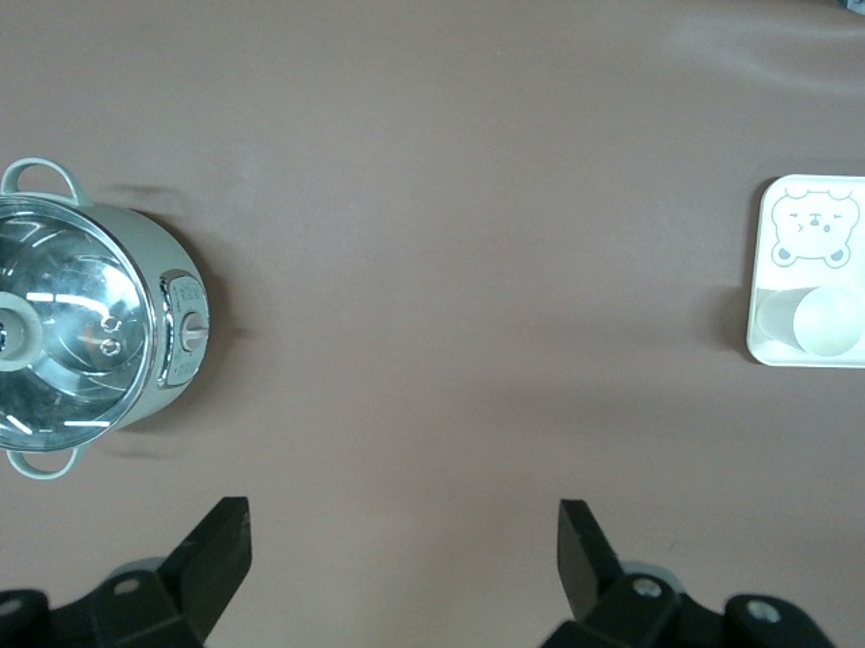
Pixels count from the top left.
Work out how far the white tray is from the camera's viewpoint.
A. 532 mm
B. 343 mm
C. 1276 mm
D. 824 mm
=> A
